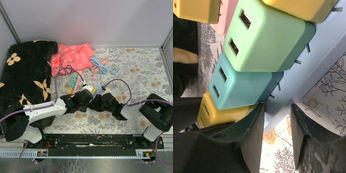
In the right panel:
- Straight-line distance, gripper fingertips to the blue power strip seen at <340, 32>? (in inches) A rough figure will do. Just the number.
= 3
